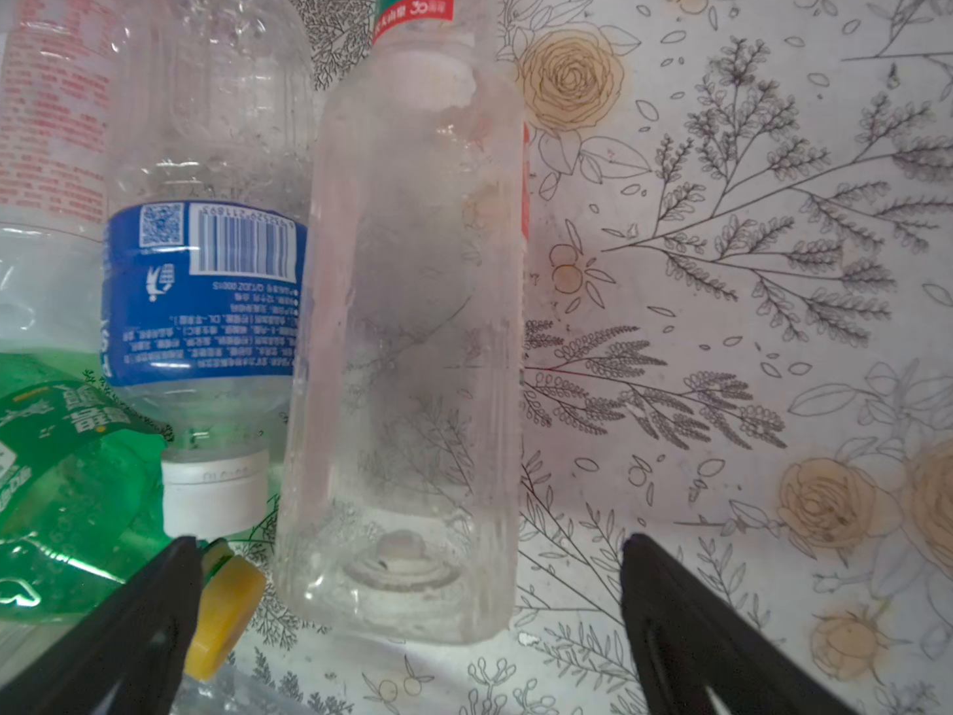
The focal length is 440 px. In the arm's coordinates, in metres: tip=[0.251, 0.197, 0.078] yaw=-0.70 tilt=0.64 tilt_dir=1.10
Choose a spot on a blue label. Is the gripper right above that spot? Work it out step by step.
Blue label: at (203, 263)
Where the gripper would land: (411, 554)
Gap right in the image ≈ -0.055 m
Gap up in the image ≈ 0.066 m
Image right, in the arm's axes = (cos(yaw), sin(yaw)) = (cos(-0.70), sin(-0.70)) = (0.765, -0.644)
Image up, in the arm's axes = (-sin(yaw), cos(yaw)) = (0.644, 0.765)
Move = gap right · image right + gap up · image up = -0.055 · (0.765, -0.644) + 0.066 · (0.644, 0.765) = (0.000, 0.086) m
New position = tip + move = (0.251, 0.197) + (0.000, 0.086) = (0.251, 0.283) m
Length of the move = √(0.000² + 0.086²) = 0.086 m
Lined up (within 0.02 m)? 0.086 ≥ 0.02, so no
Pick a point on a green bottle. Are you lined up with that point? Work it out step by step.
Green bottle: at (11, 465)
Where the gripper would land: (411, 554)
Gap right in the image ≈ -0.116 m
Gap up in the image ≈ 0.015 m
Image right, in the arm's axes = (cos(yaw), sin(yaw)) = (cos(-0.70), sin(-0.70)) = (0.765, -0.644)
Image up, in the arm's axes = (-sin(yaw), cos(yaw)) = (0.644, 0.765)
Move = gap right · image right + gap up · image up = -0.116 · (0.765, -0.644) + 0.015 · (0.644, 0.765) = (-0.079, 0.086) m
New position = tip + move = (0.251, 0.197) + (-0.079, 0.086) = (0.172, 0.283) m
Length of the move = √((-0.079)² + 0.086²) = 0.117 m
Lined up (within 0.02 m)? 0.117 ≥ 0.02, so no
